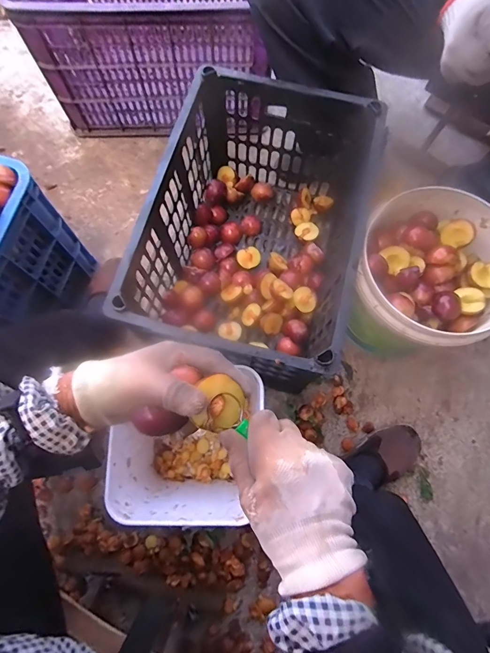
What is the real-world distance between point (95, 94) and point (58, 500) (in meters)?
0.894

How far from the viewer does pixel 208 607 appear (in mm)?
645

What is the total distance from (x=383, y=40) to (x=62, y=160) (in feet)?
2.565

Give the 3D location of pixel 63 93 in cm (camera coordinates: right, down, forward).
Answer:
(-42.2, -54.3, 82.2)

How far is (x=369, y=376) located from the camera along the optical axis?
0.780 metres

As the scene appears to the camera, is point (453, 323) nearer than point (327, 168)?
Yes

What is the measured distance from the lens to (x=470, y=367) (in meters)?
0.794

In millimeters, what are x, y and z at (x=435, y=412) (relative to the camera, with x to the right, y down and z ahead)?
(410, 184, 760)

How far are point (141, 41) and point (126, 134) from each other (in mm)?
258

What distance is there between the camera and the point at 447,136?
3.131 ft

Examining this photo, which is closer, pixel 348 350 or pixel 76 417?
pixel 76 417

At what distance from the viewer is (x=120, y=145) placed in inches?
37.28

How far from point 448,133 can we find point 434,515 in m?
0.947

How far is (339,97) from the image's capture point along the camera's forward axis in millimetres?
617

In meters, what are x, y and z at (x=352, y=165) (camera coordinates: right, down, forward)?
(0.222, -0.334, 0.732)

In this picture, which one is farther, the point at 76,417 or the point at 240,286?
the point at 240,286

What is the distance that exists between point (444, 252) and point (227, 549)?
0.661 m

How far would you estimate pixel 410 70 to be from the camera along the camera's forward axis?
0.663 metres

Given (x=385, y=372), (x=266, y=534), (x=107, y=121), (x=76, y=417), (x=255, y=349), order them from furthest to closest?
(x=107, y=121) → (x=385, y=372) → (x=255, y=349) → (x=76, y=417) → (x=266, y=534)

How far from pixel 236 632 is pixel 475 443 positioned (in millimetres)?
594

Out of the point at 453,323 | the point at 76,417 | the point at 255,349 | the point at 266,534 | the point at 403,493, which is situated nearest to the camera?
the point at 266,534

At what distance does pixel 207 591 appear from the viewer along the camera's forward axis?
648mm

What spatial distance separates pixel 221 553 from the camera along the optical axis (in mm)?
665
